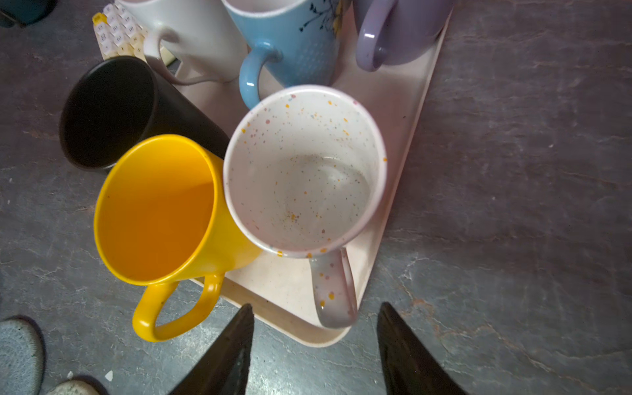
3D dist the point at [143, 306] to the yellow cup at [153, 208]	62 millimeters
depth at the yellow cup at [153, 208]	160 millimeters
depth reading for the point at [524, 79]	198 millimeters
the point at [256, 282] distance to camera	205 millimeters
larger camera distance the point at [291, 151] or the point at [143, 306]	the point at [291, 151]
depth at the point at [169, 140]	133 millimeters
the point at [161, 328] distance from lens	139 millimeters
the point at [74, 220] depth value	265 millimeters
